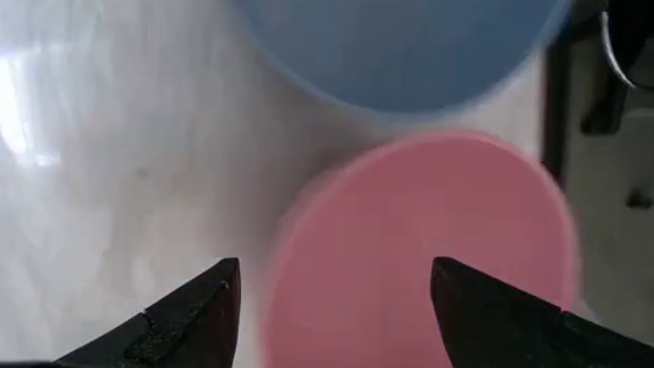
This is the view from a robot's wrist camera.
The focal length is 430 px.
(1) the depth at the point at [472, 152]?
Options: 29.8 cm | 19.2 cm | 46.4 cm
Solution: 19.2 cm
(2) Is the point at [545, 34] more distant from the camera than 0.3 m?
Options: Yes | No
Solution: No
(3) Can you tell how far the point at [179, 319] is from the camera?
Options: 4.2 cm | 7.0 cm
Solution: 7.0 cm
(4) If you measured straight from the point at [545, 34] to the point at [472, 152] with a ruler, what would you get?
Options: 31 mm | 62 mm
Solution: 62 mm
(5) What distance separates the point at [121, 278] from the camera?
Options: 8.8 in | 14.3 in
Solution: 8.8 in
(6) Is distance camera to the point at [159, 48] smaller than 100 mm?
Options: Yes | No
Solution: No
